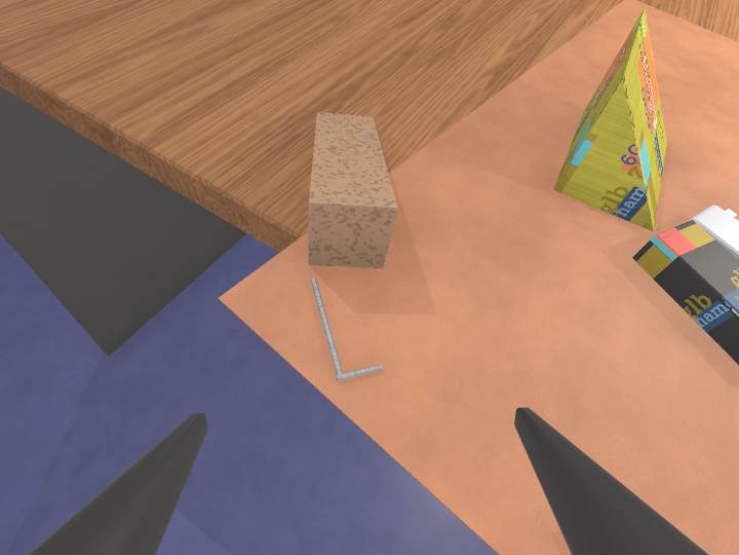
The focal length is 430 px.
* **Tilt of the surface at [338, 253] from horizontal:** 90°
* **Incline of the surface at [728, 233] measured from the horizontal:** 0°
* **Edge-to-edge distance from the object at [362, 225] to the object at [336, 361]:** 1 cm
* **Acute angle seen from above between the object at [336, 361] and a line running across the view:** 73°
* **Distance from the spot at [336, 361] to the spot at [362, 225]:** 7 cm
